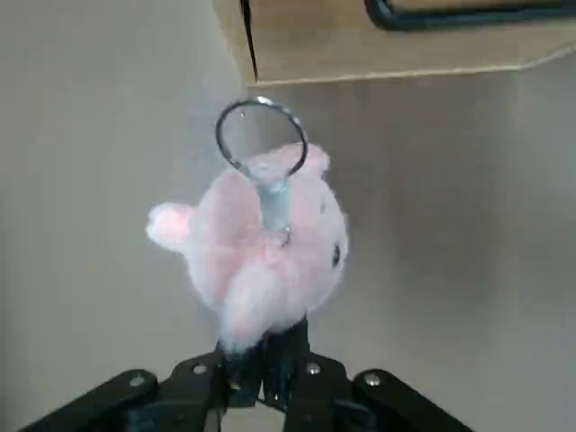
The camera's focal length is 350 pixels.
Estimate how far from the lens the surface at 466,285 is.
That's 449 mm.
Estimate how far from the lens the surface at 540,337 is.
That's 464 mm.
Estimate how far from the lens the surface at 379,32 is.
That's 264 mm.
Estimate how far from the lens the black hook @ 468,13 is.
That's 163 mm.
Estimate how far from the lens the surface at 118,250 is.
That's 424 mm.
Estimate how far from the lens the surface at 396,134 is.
That's 419 mm.
